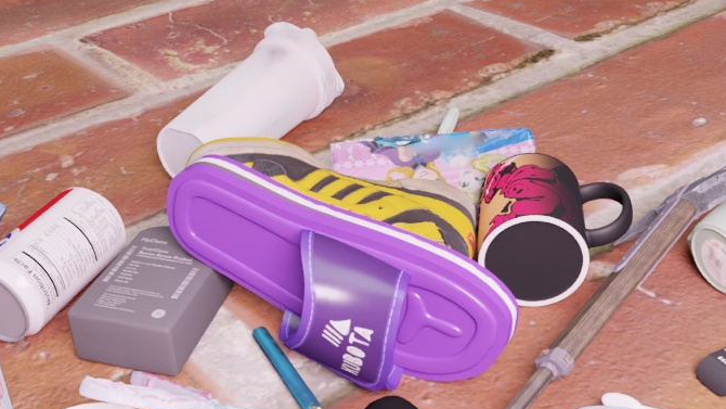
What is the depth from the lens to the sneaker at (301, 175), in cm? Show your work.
Edge pixels: (200, 146), (477, 241)
Actual size parallel to the image plane ≈ 22.4 cm
Size in the image = √((477 − 200)² + (241 − 146)²) = 293 px
Focal length ≈ 990 px
Depth = focal length × actual size ÷ size in the image = 990 × 22.4 ÷ 293 = 75.7 cm
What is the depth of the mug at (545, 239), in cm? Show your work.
Edge pixels: (476, 227), (629, 227)
Actual size parallel to the image plane ≈ 11.9 cm
Size in the image = 629 − 476 = 153 px
Depth = focal length × actual size ÷ size in the image = 990 × 11.9 ÷ 153 = 77.0 cm
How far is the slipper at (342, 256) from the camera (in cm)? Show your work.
Edge pixels: (165, 207), (504, 349)
Actual size parallel to the image plane ≈ 25.2 cm
Size in the image = √((504 − 165)² + (349 − 207)²) = 368 px
Depth = focal length × actual size ÷ size in the image = 990 × 25.2 ÷ 368 = 67.8 cm
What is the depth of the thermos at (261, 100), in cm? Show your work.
Edge pixels: (170, 176), (316, 34)
Actual size parallel to the image plane ≈ 20.1 cm
Size in the image = √((316 − 170)² + (176 − 34)²) = 204 px
Depth = focal length × actual size ÷ size in the image = 990 × 20.1 ÷ 204 = 97.5 cm
